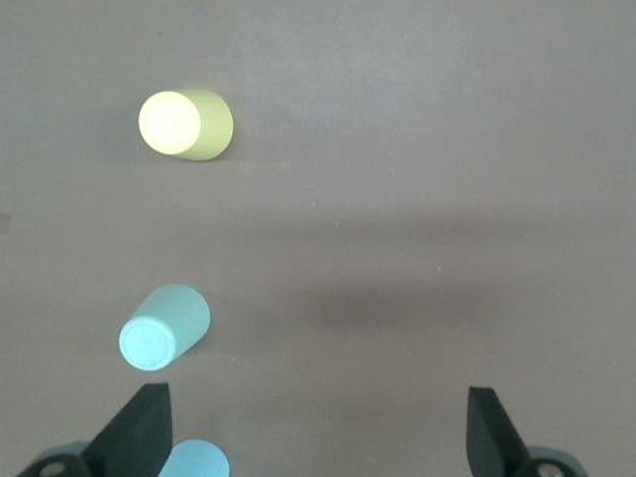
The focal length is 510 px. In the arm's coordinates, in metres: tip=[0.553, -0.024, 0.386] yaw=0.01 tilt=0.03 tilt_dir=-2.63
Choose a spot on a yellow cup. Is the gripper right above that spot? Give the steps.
Yellow cup: pixel (185, 121)
Going straight down, the gripper lands at: (353, 222)
Error right in the image: about -0.147 m
Error up in the image: about 0.105 m
Image right, in the arm's axes = (cos(yaw), sin(yaw)) = (cos(0.01), sin(0.01)) = (1.000, 0.010)
Image up, in the arm's axes = (-sin(yaw), cos(yaw)) = (-0.010, 1.000)
Move = error right * image right + error up * image up = -0.147 * (1.000, 0.010) + 0.105 * (-0.010, 1.000) = (-0.148, 0.104) m
Target = tip + move = (0.553, -0.024) + (-0.148, 0.104) = (0.405, 0.080) m
Distance to move = sqrt((-0.148)^2 + 0.104^2) = 0.181 m
Lined up (within 0.02 m)? 0.181 >= 0.02, so no
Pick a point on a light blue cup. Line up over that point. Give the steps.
Light blue cup: pixel (170, 322)
Going straight down, the gripper lands at: (353, 222)
Error right in the image: about -0.180 m
Error up in the image: about -0.087 m
Image right, in the arm's axes = (cos(yaw), sin(yaw)) = (cos(0.01), sin(0.01)) = (1.000, 0.010)
Image up, in the arm's axes = (-sin(yaw), cos(yaw)) = (-0.010, 1.000)
Move = error right * image right + error up * image up = -0.180 * (1.000, 0.010) + (-0.087) * (-0.010, 1.000) = (-0.179, -0.089) m
Target = tip + move = (0.553, -0.024) + (-0.179, -0.089) = (0.374, -0.113) m
Distance to move = sqrt((-0.179)^2 + (-0.089)^2) = 0.200 m
Lined up before moving (within 0.02 m)? 0.200 >= 0.02, so no
